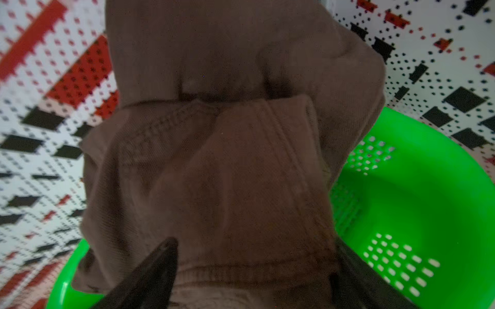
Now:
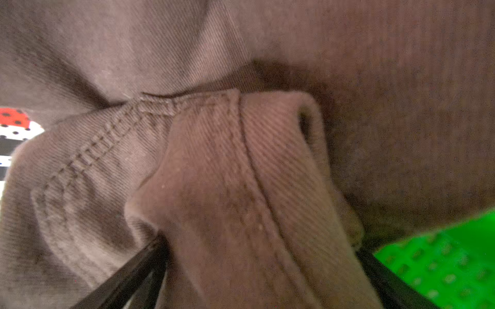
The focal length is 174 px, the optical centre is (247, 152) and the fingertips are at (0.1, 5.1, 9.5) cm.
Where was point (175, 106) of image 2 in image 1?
[219, 109]
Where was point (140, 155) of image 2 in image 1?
[189, 134]
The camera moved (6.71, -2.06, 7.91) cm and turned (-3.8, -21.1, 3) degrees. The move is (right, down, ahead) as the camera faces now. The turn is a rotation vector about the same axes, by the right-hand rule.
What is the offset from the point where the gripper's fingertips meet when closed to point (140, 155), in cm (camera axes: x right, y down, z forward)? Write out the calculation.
In image 1: (189, 134)
Lens distortion: small
Without the rotation = (189, 134) rotated by (3.8, 21.1, -3) degrees = (254, 125)
Parallax in x = 254 - 140 = 114 px
Pixels from centre = 254 - 247 = 7 px
Depth = (focal length * move right - pixels from centre * move ahead) / parallax = (174 * 6.71 - 7 * 7.91) / 114 = (1167.54 - 55.37) / 114 = 1112.17 / 114 = 9.8 cm
Right of the camera = (x - centre x) * depth / focal length = (140 - 247) * 9.8 / 174 = -6.0 cm
Down from the camera = (y - centre y) * depth / focal length = (155 - 152) * 9.8 / 174 = 0.2 cm
From the fingertips = (right, down, depth) - fingertips = (-6.0, 0.2, 9.8) - (0.1, 5.1, 9.5) = (-6.1, -4.9, 0.3) cm
Would the fingertips close on that exact spot? no
